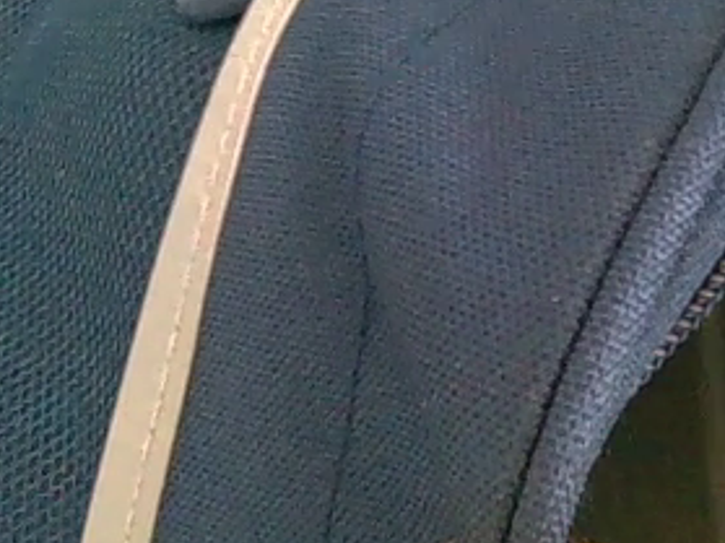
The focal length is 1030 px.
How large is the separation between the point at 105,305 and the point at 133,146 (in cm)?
2.2

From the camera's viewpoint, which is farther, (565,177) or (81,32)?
(81,32)

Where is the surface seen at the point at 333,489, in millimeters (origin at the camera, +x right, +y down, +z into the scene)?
(-3, 24, 113)

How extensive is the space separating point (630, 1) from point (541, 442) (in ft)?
0.147

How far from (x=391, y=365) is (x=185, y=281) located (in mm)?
32

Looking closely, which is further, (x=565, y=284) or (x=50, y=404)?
(x=50, y=404)

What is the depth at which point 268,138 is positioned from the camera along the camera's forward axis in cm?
12.5

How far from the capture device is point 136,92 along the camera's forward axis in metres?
0.147

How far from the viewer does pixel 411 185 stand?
0.105 meters

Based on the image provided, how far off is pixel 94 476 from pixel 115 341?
1.7cm

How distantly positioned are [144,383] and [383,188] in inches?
1.69

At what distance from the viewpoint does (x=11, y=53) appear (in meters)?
0.165

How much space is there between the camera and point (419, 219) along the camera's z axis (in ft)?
0.338

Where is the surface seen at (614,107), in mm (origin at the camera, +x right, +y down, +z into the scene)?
(24, -15, 93)

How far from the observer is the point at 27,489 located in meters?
0.139

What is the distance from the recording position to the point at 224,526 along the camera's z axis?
0.121 meters

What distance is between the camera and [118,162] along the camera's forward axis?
0.145 m

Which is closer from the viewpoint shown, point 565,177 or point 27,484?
point 565,177

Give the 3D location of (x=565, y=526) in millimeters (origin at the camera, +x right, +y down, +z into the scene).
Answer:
(17, 21, 85)

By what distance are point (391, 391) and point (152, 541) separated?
37 mm

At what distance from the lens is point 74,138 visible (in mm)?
151
